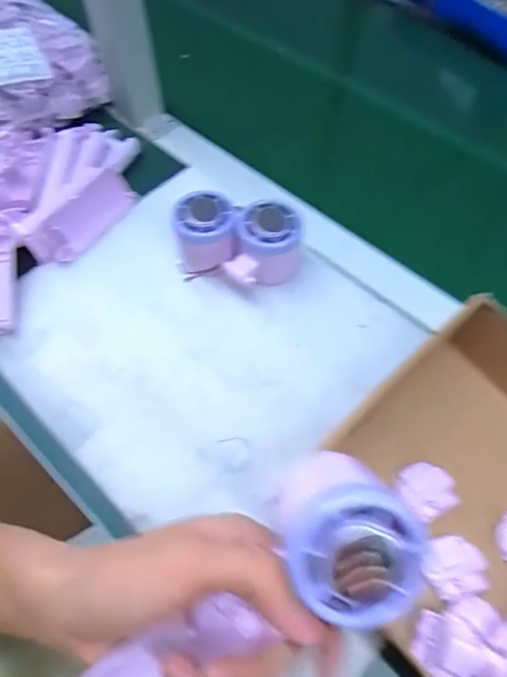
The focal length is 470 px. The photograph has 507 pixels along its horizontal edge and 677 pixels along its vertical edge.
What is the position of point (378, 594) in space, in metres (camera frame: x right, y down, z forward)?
(0.050, 0.102, 0.188)

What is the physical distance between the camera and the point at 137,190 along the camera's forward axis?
481 millimetres

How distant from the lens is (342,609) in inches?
7.33

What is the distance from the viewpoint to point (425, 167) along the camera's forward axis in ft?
3.063

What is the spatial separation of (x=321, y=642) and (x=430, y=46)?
0.793m

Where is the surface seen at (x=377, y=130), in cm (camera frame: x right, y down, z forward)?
(22.9, -38.4, 87.2)

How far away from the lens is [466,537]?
31.9cm

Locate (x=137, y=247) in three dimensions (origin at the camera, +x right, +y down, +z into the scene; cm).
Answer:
(-10.9, -8.6, 44.5)

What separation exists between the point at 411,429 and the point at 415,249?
34.17 inches

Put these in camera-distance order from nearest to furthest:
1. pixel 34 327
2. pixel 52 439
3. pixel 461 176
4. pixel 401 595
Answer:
pixel 401 595, pixel 52 439, pixel 34 327, pixel 461 176

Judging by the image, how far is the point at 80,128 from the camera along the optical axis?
508 mm

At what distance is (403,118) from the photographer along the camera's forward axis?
833 millimetres

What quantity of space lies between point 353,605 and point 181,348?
25.2cm

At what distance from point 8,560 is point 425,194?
0.983 meters

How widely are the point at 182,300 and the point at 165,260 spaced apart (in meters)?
0.046

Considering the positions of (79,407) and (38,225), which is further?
(38,225)

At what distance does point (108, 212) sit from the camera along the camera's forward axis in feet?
1.492

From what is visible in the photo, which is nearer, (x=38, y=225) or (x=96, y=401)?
(x=96, y=401)

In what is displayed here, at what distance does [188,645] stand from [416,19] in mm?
796

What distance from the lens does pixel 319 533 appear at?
0.604ft

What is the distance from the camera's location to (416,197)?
100.4 cm

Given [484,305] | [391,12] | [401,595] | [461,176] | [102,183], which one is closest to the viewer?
[401,595]

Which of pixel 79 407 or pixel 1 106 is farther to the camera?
pixel 1 106
